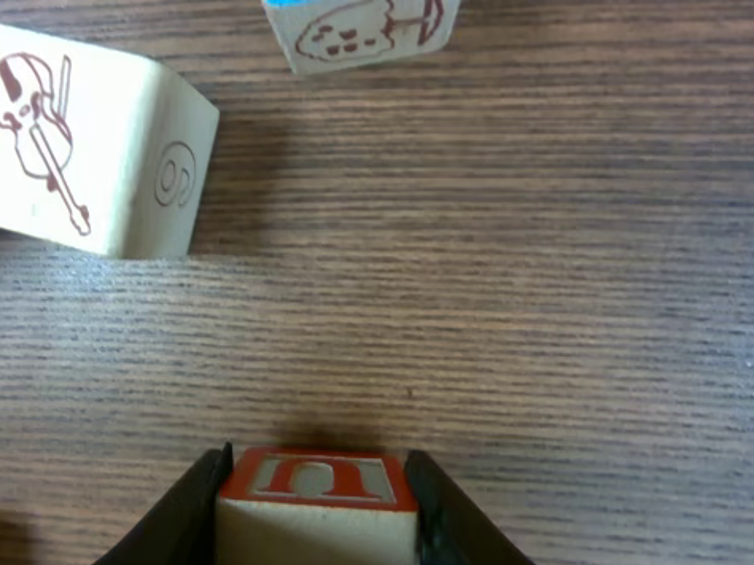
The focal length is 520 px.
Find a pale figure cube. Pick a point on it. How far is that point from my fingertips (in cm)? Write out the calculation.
Where the fingertips would meet: pixel (315, 474), depth ≈ 9.5 cm
Pale figure cube: pixel (93, 124), depth ≈ 7.6 cm
Ahead = object depth - fingertip depth = 7.6 - 9.5 = -1.9 cm
Right of the fingertips ≈ -3.3 cm
Down from the fingertips ≈ -5.9 cm
Total distance = sqrt(ahead^2 + right^2 + down^2) = sqrt((-1.9)^2 + (-3.3)^2 + (-5.9)^2) = 7.0 cm
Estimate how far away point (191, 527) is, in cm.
6.7
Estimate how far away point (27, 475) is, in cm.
11.5
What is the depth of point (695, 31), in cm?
9.2
